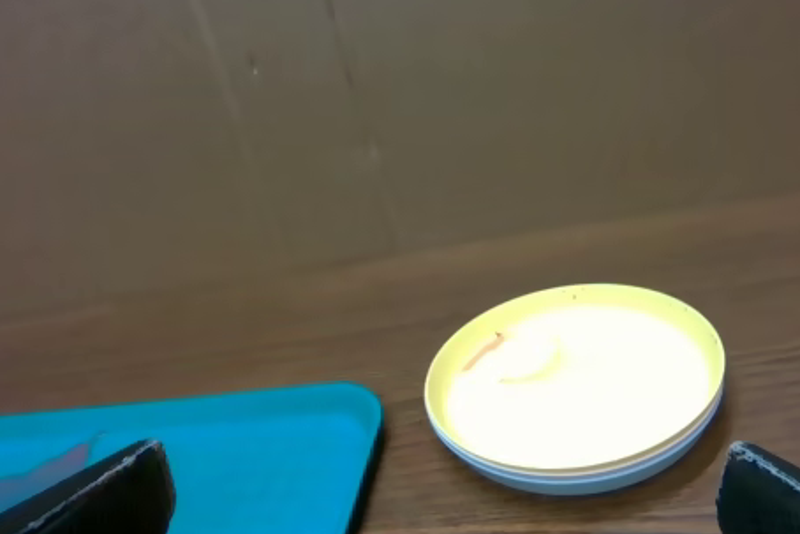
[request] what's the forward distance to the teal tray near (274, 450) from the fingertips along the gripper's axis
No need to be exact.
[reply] 23 cm in the pointing direction.
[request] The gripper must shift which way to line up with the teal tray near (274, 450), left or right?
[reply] I'm going with left.
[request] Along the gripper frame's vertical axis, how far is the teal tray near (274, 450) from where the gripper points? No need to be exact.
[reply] The gripper should go 21 cm down.
